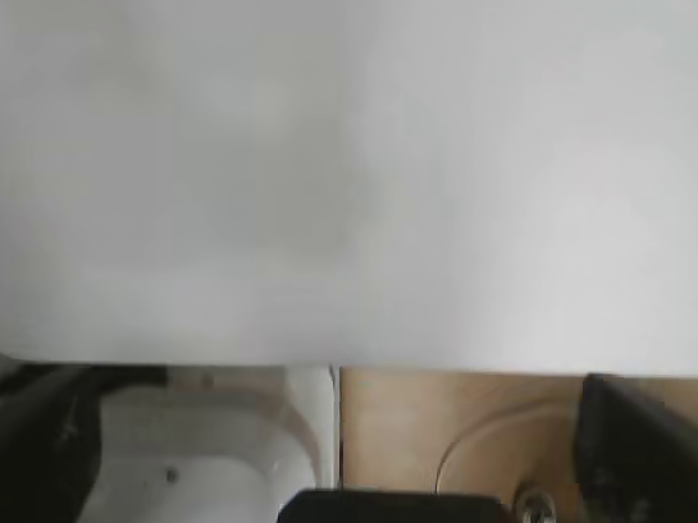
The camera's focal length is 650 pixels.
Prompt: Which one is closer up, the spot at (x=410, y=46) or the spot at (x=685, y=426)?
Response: spot at (x=685, y=426)

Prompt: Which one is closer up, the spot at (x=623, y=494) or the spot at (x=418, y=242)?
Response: spot at (x=623, y=494)

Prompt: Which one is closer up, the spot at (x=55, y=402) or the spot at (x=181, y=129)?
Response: spot at (x=55, y=402)

